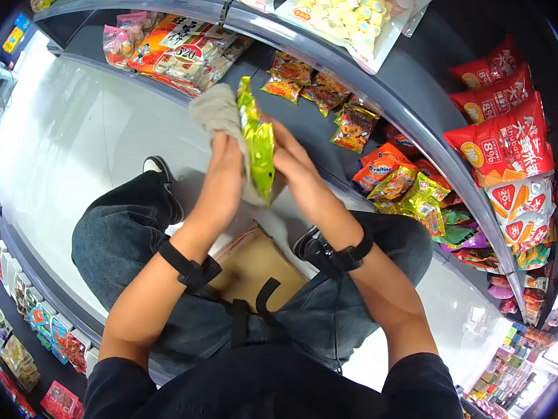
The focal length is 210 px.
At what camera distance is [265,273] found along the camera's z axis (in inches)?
20.20

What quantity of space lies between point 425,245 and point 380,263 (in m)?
0.133

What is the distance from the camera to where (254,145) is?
23.5cm

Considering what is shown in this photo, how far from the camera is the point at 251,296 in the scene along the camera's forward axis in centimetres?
51.4

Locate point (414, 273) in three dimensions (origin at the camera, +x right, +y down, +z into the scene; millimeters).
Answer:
(245, 116, 318)

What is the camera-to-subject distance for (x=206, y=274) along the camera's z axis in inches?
11.97

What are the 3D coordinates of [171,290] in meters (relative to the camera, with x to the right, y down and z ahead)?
(-0.140, 0.105, 0.238)

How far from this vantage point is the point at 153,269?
229 mm

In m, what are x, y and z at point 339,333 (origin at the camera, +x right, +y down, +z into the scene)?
(0.122, 0.248, 0.365)

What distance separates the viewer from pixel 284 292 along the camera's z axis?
1.712 ft

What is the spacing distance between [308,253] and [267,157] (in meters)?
0.163

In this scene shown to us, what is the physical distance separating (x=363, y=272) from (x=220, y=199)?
21.7 centimetres

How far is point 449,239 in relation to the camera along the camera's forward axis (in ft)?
1.966

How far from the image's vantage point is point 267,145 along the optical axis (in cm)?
22.9

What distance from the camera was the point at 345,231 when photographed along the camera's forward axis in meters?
0.276

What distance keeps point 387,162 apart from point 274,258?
0.406 metres
